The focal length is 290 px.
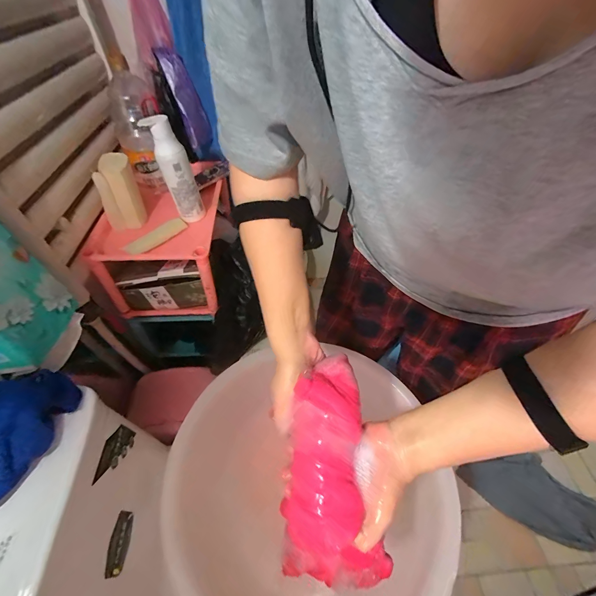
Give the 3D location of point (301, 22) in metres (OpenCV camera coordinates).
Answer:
(0.002, -0.183, 0.194)

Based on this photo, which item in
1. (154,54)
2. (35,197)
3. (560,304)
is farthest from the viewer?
(154,54)

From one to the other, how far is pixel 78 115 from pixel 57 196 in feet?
0.73

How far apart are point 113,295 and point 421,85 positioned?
2.448 ft

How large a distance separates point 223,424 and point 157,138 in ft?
1.90

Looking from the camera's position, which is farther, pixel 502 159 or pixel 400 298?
pixel 400 298

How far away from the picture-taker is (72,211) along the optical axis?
2.015 feet

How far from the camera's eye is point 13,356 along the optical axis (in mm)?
407

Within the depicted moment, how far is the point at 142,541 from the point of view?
575 mm

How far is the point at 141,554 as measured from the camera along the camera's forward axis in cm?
56.3

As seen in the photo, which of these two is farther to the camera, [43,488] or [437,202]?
[43,488]

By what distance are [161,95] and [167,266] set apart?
0.47 metres

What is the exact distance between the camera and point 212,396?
53.7 centimetres

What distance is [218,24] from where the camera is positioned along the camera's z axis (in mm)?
218

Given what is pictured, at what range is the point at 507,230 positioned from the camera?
0.18 m

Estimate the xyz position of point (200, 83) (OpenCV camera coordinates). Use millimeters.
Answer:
(-273, -600, 818)

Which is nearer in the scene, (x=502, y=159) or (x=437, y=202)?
(x=502, y=159)

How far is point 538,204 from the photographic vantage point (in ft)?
0.54

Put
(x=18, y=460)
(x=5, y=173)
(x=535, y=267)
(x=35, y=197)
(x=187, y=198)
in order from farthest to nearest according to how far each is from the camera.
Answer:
(x=187, y=198) → (x=35, y=197) → (x=5, y=173) → (x=18, y=460) → (x=535, y=267)

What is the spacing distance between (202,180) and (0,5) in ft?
1.43

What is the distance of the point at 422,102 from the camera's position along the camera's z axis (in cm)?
16.4

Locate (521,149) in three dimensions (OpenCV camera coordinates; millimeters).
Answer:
(117, -78, 153)

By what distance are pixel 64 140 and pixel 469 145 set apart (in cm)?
77.3
